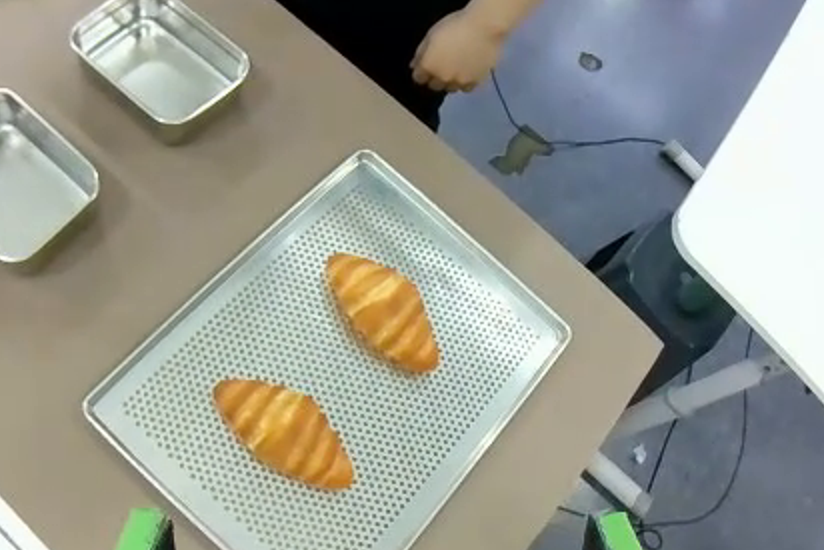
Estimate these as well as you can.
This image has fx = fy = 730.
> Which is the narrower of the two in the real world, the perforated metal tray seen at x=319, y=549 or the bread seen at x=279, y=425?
The bread
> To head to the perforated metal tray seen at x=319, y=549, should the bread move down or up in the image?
Down
